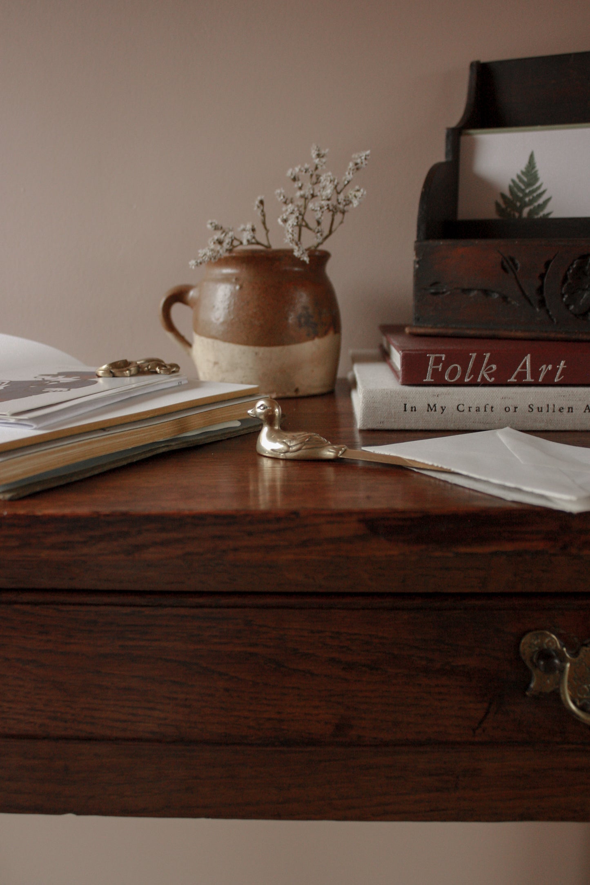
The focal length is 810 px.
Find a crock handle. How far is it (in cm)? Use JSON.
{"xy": [167, 313], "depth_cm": 84.4}
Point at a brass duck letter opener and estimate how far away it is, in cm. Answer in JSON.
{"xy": [311, 442], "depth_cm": 58.6}
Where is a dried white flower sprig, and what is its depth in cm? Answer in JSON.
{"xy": [296, 210], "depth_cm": 74.5}
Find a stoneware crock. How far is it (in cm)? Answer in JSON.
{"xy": [263, 321], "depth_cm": 76.5}
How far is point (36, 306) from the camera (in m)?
0.986
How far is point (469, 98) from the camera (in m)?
0.847
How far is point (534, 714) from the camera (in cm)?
51.9
